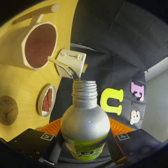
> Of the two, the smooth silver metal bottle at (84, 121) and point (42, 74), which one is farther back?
Point (42, 74)
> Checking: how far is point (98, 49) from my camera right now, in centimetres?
94.1 cm
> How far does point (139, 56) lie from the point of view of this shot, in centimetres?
89.6 cm
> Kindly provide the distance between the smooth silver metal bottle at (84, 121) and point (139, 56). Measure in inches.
52.4 in
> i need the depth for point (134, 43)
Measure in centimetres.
71.1 cm
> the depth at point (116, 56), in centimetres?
99.6 cm
